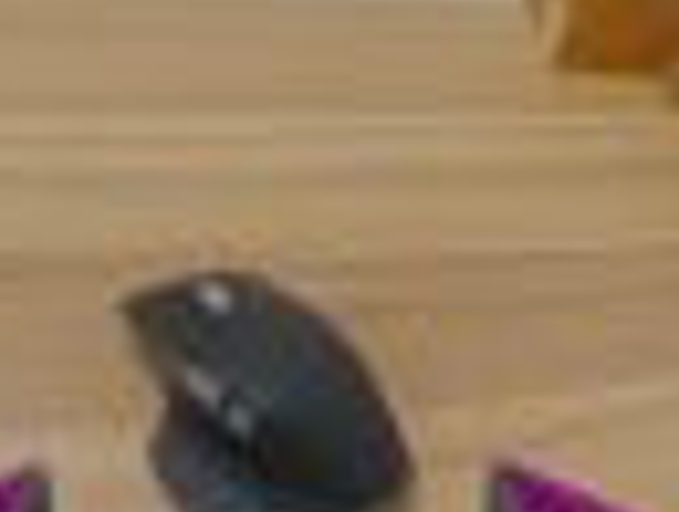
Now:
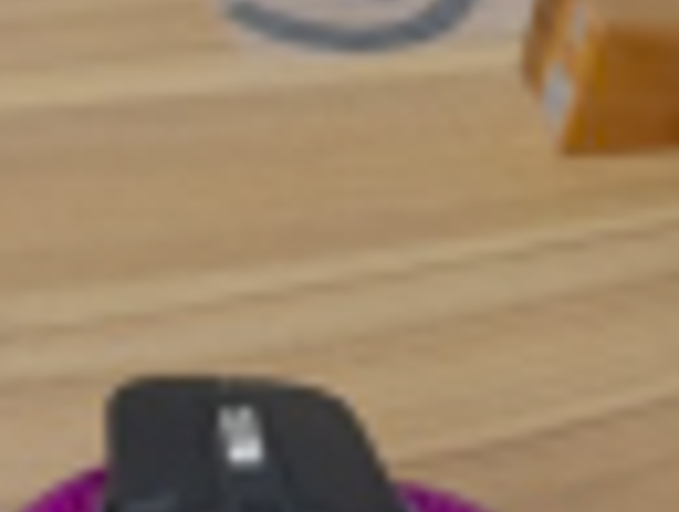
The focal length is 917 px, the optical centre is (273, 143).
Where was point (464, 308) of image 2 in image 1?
[460, 162]
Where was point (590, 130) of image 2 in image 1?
[577, 49]
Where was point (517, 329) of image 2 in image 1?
[502, 182]
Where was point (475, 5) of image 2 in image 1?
out of view
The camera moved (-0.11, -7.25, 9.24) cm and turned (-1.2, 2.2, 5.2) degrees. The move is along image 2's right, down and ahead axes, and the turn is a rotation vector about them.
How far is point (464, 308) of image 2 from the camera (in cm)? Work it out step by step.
In image 1: (460, 162)
Lens distortion: small
Without the rotation = (460, 162) rotated by (1.2, -2.2, -5.2) degrees = (424, 127)
Parallax in y = 127 - 308 = -181 px
Pixels from centre = 127 - 143 = -16 px
Depth = (focal length × move down - pixels from centre × move ahead) / parallax = (917 × (-7.25) - (-16) × 9.24) / (-181) = (-6648.25 - (-147.84)) / (-181) = -6500.41 / (-181) = 35.9 cm
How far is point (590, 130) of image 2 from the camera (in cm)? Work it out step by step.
In image 1: (577, 49)
Lens distortion: too large to triangulate
Estimated depth ≈ 41.1 cm
